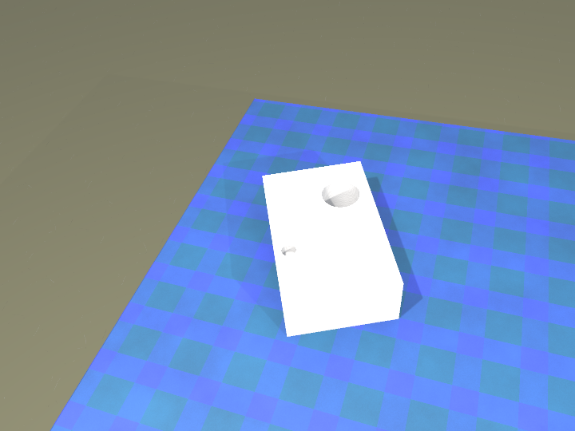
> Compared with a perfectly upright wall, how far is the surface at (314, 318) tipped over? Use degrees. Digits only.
0
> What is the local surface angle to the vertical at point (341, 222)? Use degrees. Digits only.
90
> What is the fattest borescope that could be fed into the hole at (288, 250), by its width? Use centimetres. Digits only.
1.2
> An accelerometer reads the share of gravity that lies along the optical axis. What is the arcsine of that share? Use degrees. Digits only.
47
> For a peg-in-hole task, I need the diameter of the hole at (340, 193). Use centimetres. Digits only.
3.4
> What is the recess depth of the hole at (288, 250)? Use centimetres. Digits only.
0.9
